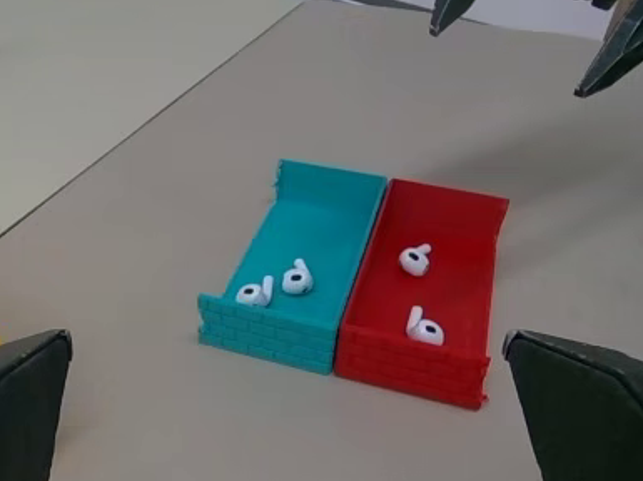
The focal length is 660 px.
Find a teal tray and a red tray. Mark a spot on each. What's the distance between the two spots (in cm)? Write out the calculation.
Teal tray: pixel (319, 219), depth ≈ 41.0 cm
Red tray: pixel (453, 219), depth ≈ 39.0 cm
Gap in the image plane ≈ 7.7 cm
Depth gap = 41.0 - 39.0 = 2.0 cm
Straight-line distance = √(gap in the image plane² + depth gap²) = √(7.7² + 2.0²) = 8.0 cm
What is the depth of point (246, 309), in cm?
31.5
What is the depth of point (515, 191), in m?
0.43
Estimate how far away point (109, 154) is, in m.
0.48
